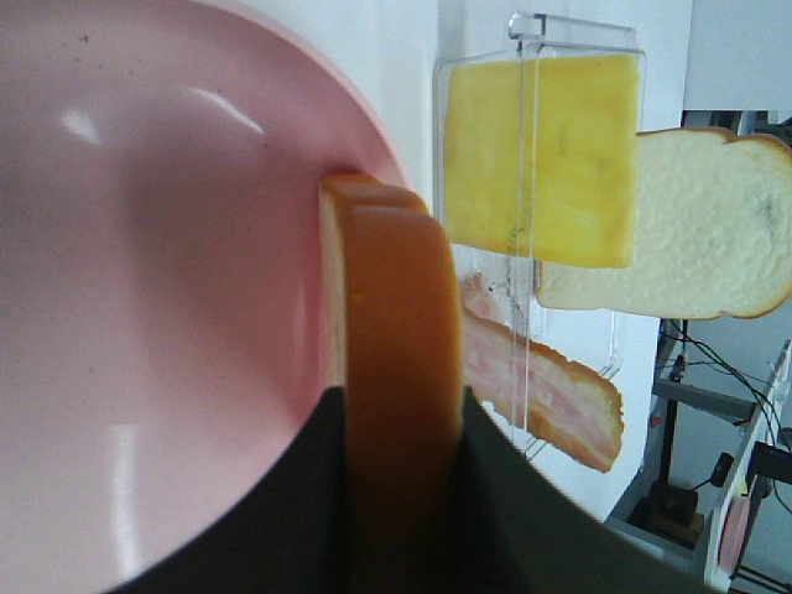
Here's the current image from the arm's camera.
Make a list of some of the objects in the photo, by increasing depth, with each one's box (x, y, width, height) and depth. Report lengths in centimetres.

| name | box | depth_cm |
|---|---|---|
| pink plate | [0, 0, 405, 593] | 16.9 |
| yellow cheese slice | [444, 54, 195, 213] | 23.7 |
| ham slice | [462, 277, 162, 194] | 26.2 |
| clear plastic holder | [433, 12, 213, 445] | 26.8 |
| pink plate | [718, 495, 33, 80] | 165.6 |

